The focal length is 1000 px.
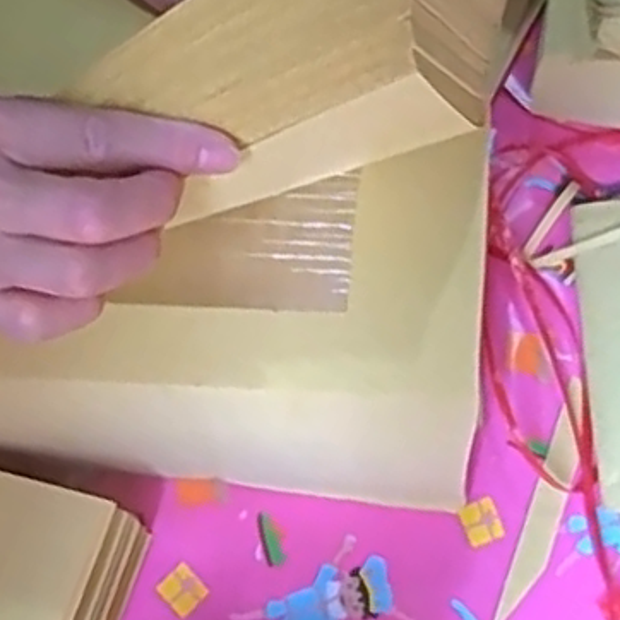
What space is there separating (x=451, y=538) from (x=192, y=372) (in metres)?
0.162

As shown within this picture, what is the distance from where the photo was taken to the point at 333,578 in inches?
19.07

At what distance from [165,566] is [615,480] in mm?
220

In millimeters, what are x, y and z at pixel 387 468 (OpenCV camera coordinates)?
(35, 71, 452)

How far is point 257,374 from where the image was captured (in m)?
0.401

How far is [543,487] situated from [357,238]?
0.160 metres

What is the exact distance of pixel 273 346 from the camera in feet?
1.328

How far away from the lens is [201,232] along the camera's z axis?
1.431ft

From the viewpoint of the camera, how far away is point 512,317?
0.512 meters

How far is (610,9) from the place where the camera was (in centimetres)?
44.9

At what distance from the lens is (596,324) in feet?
1.620

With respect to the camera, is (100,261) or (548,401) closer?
(100,261)

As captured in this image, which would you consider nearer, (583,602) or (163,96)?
(163,96)

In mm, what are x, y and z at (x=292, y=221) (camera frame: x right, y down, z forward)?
(-8, -38, 429)

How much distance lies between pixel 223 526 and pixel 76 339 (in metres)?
0.133

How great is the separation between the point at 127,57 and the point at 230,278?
0.122 meters

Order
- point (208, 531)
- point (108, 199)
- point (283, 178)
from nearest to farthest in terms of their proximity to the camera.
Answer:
point (108, 199)
point (283, 178)
point (208, 531)

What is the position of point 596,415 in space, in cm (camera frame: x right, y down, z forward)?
(14.0, 5.2, 48.2)

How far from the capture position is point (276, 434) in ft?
1.429

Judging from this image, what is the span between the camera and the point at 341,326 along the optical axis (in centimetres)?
40.6

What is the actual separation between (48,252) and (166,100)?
2.48 inches

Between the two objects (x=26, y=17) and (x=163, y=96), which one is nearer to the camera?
(x=163, y=96)

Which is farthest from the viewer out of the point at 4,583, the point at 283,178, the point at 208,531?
the point at 208,531
